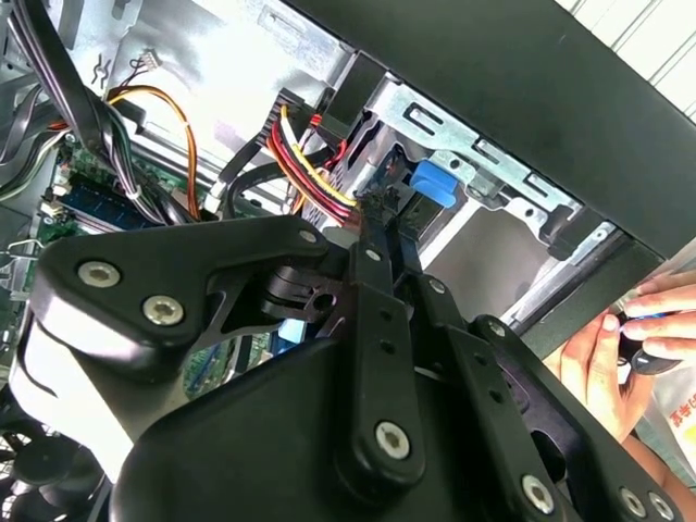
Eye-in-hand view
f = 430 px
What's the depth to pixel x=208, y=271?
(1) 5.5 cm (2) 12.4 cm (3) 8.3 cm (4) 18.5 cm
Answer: 3
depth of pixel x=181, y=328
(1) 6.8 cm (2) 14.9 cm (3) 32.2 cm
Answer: 1
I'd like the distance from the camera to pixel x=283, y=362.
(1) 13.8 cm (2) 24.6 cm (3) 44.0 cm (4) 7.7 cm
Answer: 4
